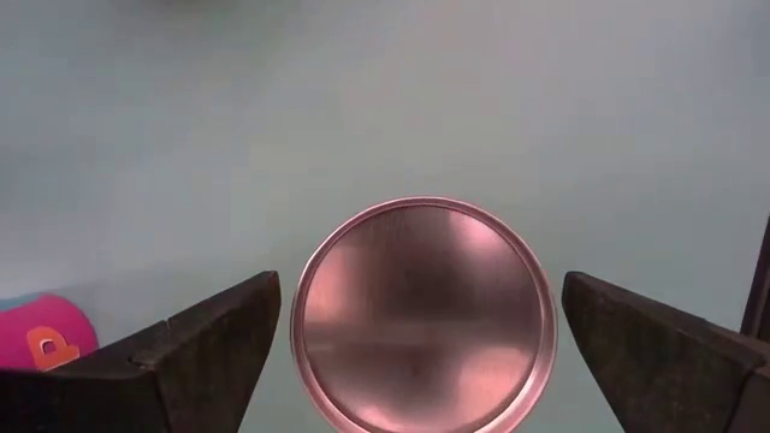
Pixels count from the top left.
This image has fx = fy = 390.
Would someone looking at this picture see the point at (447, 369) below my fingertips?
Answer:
yes
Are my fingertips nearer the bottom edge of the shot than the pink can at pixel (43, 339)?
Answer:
no
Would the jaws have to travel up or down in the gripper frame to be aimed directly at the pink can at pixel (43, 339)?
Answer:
down
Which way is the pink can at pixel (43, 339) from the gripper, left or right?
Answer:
left
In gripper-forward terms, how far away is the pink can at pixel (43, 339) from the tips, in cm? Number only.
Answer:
4.5
